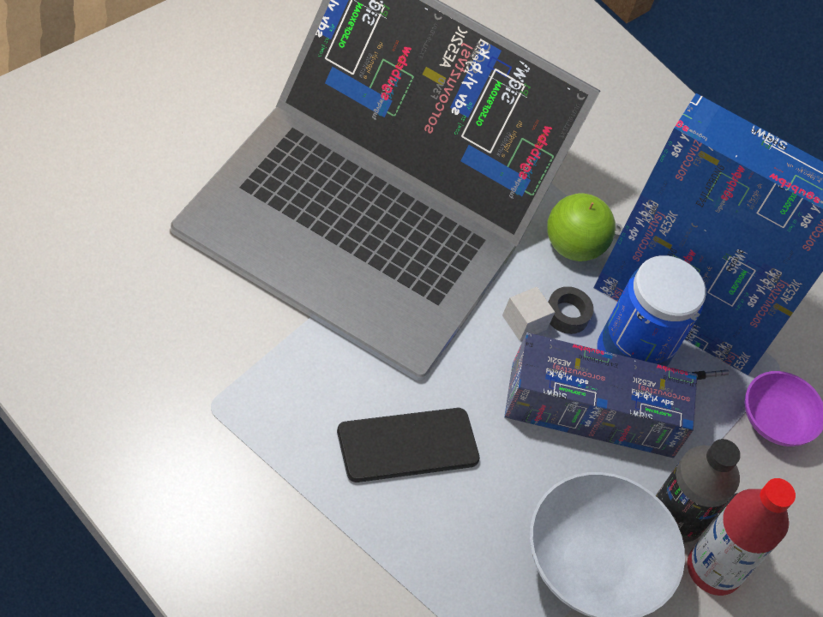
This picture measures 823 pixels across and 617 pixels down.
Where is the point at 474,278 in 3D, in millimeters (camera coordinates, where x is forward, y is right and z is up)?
(1702, 71, 34)

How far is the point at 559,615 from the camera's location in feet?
4.954

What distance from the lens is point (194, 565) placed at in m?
1.471

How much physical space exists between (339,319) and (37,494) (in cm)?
86.7

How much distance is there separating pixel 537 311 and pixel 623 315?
0.339ft

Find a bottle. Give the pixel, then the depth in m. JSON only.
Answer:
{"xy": [701, 486], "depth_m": 1.494}

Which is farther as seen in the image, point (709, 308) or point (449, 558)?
point (709, 308)

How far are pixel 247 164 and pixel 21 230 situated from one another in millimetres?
263

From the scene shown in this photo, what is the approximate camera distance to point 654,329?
158.1cm

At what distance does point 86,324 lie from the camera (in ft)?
5.231

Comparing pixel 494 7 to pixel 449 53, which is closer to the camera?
pixel 449 53

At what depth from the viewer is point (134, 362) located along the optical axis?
5.184ft

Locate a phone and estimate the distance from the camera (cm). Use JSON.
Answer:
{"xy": [407, 445], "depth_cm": 157.5}

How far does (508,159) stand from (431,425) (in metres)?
0.326

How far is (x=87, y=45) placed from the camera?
5.907 feet

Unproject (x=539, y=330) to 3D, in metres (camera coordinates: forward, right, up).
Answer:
(1.686, 0.142, -0.024)

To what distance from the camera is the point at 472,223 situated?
174.4 cm

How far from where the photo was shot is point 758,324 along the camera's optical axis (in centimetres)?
164.3

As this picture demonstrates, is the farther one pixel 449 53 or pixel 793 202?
pixel 449 53
